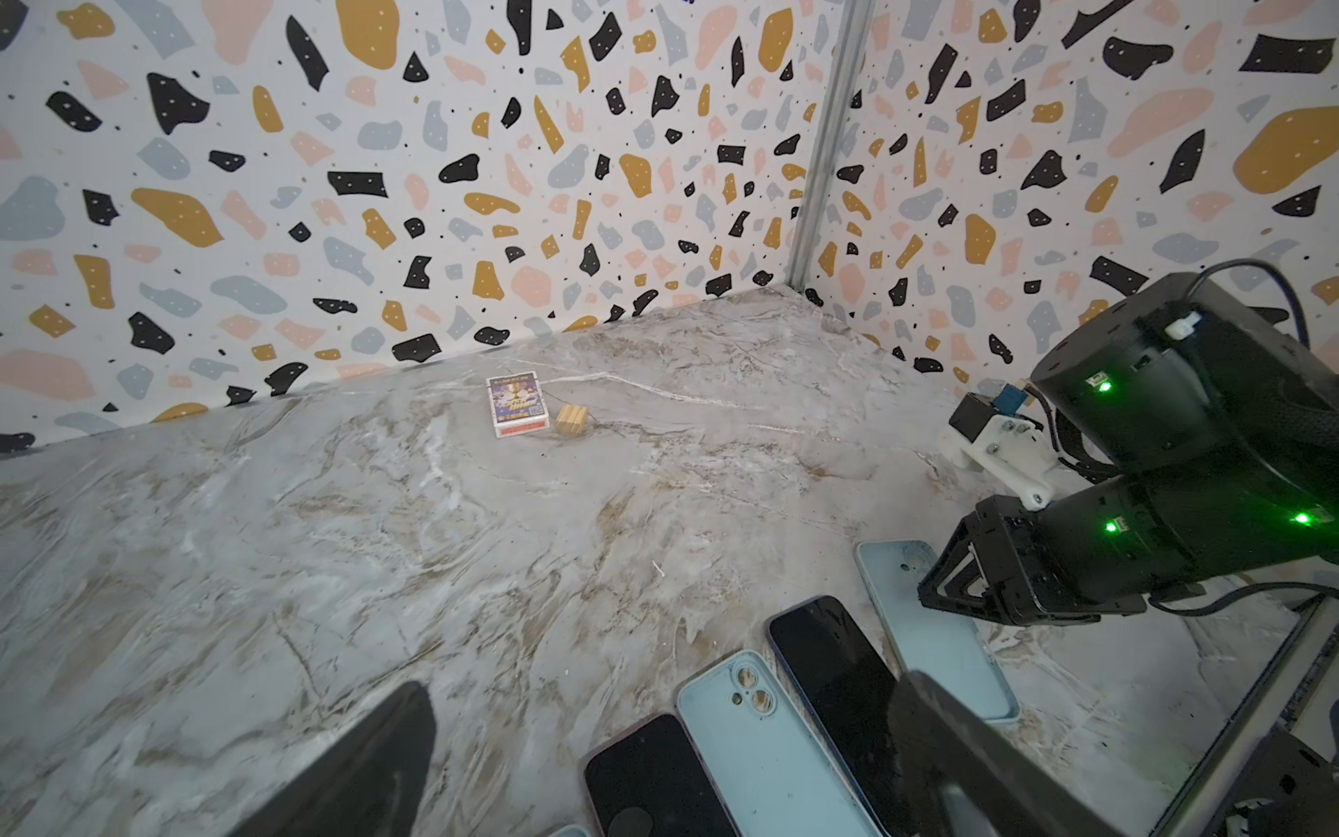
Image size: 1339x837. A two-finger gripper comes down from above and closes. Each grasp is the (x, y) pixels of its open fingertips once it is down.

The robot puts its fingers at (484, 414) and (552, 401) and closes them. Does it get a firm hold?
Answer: Yes

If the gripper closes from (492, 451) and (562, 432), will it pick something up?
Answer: No

